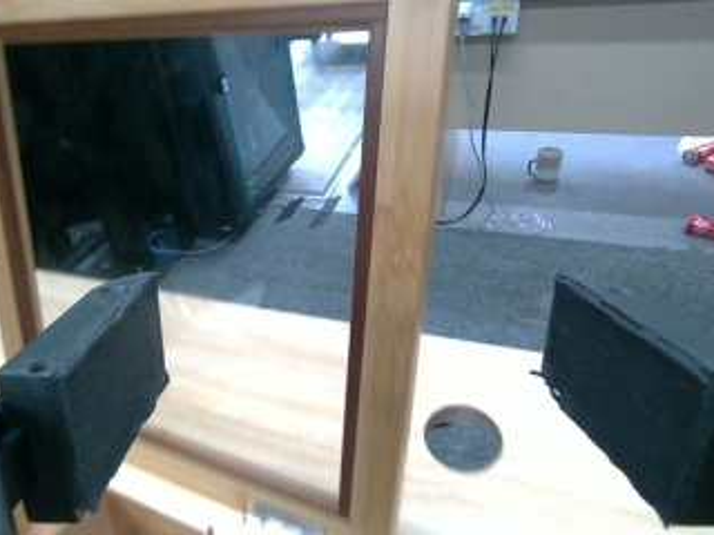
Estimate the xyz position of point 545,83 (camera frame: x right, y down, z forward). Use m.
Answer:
(0.495, -0.488, 1.328)

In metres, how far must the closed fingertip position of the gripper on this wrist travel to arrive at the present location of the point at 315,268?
0.08

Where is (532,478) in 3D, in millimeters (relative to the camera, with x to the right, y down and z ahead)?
(105, 127, 302)

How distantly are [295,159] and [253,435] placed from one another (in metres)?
0.12

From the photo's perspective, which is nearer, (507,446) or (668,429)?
(668,429)

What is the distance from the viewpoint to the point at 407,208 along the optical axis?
0.16 m

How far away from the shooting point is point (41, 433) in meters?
0.06

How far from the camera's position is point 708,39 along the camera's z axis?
3.927 ft

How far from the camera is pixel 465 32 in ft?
4.23

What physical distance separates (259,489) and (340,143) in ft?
0.51

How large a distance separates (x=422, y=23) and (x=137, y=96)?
0.12m

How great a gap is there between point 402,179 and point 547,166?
181.7 cm

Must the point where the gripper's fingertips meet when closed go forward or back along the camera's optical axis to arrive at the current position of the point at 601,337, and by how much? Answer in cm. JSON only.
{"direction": "back", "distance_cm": 3.0}

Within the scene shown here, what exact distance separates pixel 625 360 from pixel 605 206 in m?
1.81

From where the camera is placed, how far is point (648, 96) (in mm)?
1297

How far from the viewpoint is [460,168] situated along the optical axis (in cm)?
193.7

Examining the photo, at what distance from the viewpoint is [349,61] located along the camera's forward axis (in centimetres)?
15.8

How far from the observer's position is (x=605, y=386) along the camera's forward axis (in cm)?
8.2

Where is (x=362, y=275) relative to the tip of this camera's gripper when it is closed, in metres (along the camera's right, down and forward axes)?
(0.003, -0.004, 0.058)

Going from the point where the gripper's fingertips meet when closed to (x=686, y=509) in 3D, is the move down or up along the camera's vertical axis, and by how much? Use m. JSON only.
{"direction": "down", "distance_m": 0.027}

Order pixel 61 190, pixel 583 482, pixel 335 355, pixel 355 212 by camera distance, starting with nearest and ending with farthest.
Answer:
pixel 355 212, pixel 335 355, pixel 61 190, pixel 583 482

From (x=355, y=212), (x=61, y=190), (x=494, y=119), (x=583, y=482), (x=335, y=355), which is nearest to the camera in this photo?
(x=355, y=212)

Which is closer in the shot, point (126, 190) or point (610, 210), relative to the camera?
point (126, 190)

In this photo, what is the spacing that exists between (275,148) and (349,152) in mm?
33

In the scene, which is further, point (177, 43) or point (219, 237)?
point (219, 237)

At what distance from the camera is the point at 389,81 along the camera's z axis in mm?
151

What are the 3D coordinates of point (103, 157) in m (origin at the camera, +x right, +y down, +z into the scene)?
(-0.114, -0.050, 0.209)
